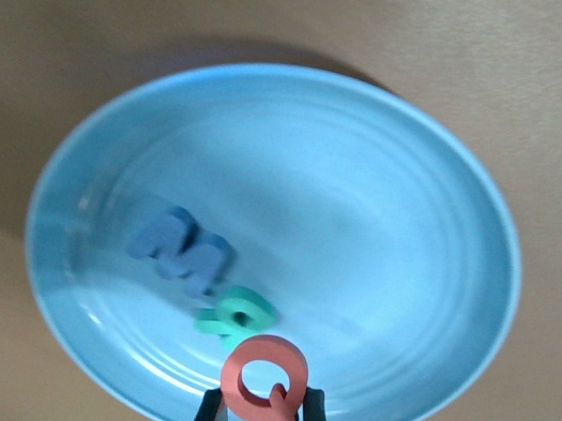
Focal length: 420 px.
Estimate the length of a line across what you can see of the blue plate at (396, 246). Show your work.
Real span ≈ 18.1 cm
Edge pixels: (25, 235), (519, 263)
Span in pixels = sqrt((519 - 25)^2 + (263 - 235)^2) = 495 px
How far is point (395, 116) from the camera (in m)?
0.129
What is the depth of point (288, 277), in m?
0.185
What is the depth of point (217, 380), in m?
0.224
